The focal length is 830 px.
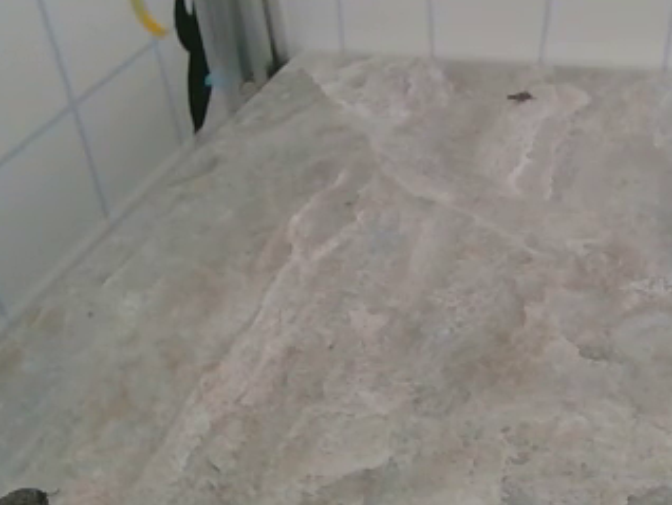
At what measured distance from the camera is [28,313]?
33.6cm

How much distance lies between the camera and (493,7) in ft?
1.62

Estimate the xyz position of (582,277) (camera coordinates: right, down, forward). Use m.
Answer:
(0.093, 0.010, 0.304)

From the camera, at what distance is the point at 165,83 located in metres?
0.50

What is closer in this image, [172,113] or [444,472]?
[444,472]

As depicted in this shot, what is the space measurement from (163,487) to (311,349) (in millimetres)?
68

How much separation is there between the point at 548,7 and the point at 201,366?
12.30 inches

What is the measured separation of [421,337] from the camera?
0.953 feet

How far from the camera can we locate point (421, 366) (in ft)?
0.91

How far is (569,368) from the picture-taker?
10.50 inches

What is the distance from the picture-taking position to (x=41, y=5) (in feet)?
1.32

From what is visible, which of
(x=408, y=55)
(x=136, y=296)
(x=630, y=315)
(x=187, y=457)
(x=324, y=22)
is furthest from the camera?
(x=324, y=22)

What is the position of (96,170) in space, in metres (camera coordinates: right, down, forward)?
(-0.123, -0.043, 0.450)

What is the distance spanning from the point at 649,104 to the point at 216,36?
0.889 feet

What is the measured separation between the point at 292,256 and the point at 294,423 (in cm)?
9.2

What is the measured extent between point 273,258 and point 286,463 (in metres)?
0.11

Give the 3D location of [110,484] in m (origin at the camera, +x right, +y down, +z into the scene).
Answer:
(-0.066, 0.069, 0.258)

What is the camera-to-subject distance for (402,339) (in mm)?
291

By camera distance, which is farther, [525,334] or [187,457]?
[525,334]

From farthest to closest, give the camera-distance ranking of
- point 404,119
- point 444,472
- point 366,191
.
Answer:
point 404,119 → point 366,191 → point 444,472

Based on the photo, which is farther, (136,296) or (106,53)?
(106,53)

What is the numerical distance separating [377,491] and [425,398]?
3.8 centimetres

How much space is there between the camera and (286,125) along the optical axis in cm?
44.0
